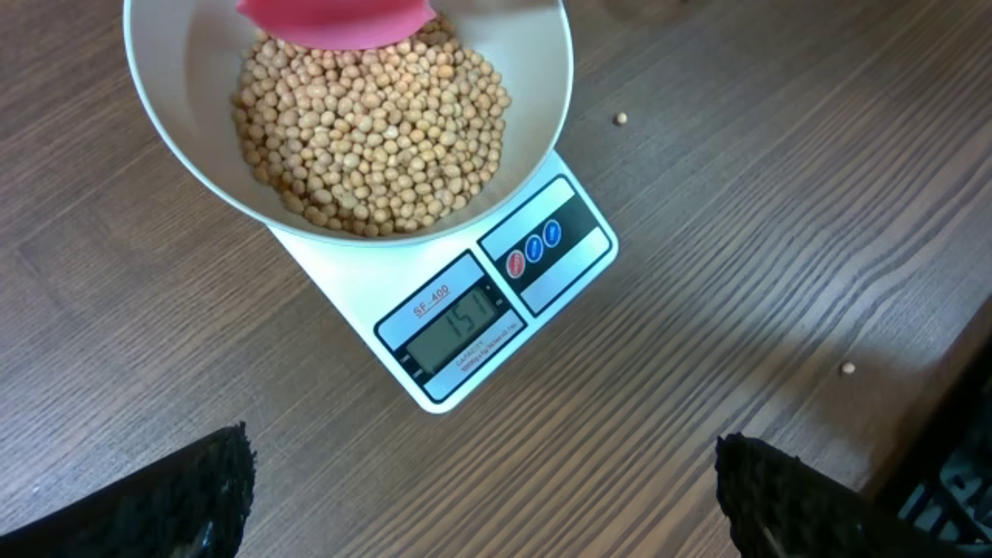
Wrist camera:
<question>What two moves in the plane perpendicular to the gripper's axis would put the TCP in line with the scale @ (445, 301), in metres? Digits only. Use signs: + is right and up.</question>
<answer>(-0.027, -0.058)</answer>
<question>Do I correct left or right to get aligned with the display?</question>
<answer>left</answer>
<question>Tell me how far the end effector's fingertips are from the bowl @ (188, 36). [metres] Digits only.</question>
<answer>0.210</answer>
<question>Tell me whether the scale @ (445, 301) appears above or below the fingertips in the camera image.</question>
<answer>above</answer>
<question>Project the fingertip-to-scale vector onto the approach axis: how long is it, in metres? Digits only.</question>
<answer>0.168</answer>
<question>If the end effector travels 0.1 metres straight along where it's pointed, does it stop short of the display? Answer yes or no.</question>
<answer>yes</answer>
